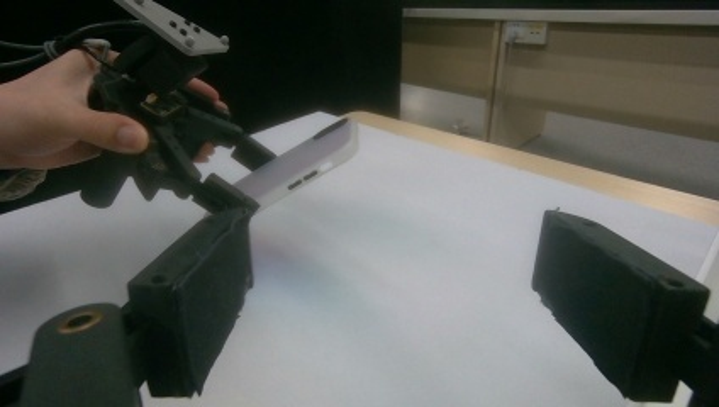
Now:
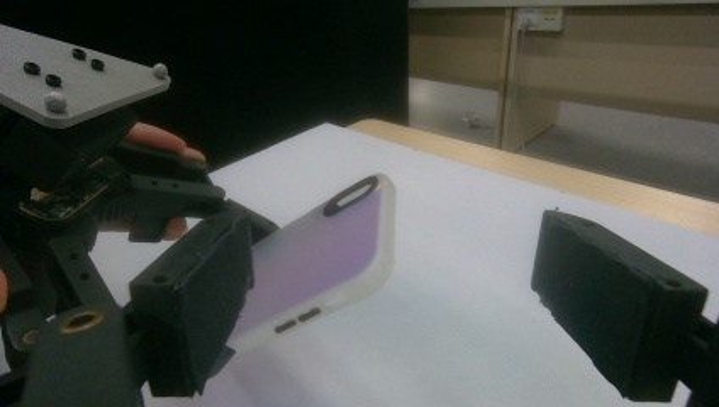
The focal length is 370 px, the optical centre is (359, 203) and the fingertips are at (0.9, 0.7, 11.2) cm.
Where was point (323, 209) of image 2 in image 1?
[313, 137]
